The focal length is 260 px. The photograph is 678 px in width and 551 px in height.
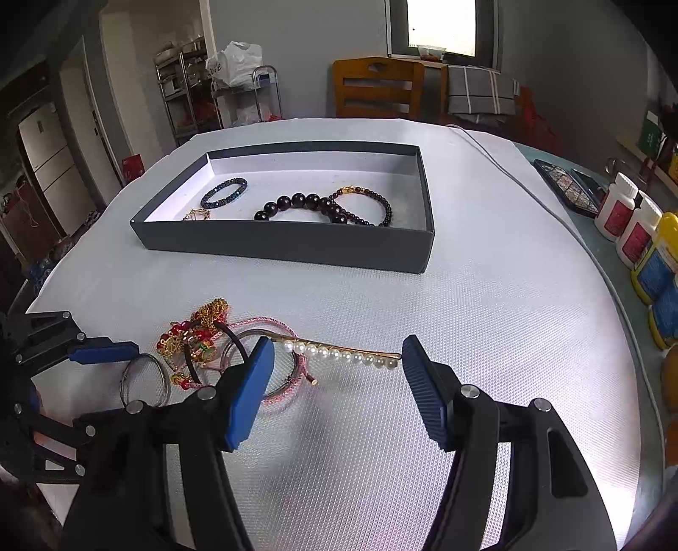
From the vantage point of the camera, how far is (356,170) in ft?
0.996

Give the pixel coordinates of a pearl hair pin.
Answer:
(339,354)

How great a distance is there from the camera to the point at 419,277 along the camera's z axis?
189 mm

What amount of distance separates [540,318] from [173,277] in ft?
1.027

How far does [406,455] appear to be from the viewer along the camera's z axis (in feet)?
0.359

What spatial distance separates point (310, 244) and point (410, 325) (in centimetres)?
9.0

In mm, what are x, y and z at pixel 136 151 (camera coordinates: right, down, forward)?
(-1733, -1096, 1568)

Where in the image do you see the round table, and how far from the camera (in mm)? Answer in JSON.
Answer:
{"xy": [487, 297], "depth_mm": 172}

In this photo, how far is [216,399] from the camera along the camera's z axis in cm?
7.2

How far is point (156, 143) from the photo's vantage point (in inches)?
69.01

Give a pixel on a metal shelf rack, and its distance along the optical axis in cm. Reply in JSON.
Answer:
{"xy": [187, 93], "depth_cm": 157.9}

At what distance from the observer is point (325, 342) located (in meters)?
0.160

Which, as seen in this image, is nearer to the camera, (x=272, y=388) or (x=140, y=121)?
(x=272, y=388)

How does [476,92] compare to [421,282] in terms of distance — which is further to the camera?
[476,92]

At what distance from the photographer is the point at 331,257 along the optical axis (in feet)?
0.642

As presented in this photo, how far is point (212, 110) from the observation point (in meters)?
1.877

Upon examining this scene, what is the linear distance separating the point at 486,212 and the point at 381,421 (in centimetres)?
23.5

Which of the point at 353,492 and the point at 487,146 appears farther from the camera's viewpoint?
the point at 487,146

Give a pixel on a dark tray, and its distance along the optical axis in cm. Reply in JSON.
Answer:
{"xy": [297, 246], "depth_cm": 19.3}

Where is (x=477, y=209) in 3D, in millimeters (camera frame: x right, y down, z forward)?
(153, -75, 246)

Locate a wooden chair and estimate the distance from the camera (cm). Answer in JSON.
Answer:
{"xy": [377, 89], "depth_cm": 92.3}

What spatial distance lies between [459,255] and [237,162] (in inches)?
12.04
